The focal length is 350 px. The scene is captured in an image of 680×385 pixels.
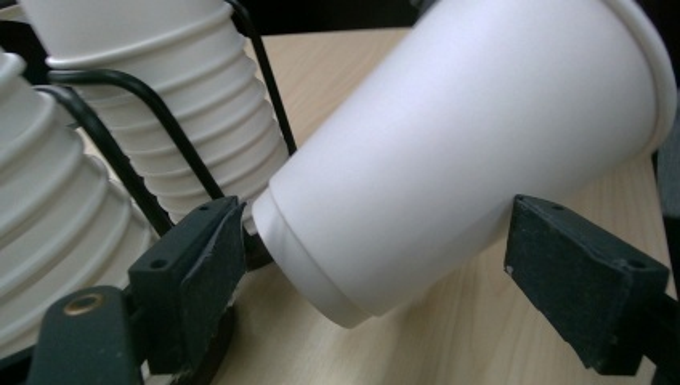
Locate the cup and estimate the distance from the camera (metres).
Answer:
[449, 161], 0.100 metres

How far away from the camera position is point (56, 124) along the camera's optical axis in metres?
0.118

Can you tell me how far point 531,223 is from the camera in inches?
3.22

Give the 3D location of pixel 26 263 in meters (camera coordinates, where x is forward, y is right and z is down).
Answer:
(0.106, -0.096, 0.022)

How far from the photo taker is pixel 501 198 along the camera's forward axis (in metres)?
0.093

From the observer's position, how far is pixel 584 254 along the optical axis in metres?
0.068

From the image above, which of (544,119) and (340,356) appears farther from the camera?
(340,356)

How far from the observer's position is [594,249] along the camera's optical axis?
0.067 metres

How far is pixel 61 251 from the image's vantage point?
11.3cm

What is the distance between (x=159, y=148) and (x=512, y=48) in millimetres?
153

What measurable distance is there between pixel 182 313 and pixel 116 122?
0.433ft

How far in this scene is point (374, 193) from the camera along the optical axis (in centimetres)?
10.2

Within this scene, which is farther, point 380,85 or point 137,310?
point 380,85

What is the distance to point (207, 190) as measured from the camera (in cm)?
17.8

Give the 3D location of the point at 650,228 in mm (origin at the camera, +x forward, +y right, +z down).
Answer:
(191, 171, 20)

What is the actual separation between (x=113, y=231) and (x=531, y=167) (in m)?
0.147

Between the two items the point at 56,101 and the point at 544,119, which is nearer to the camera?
the point at 544,119

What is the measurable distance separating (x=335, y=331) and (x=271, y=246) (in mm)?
97
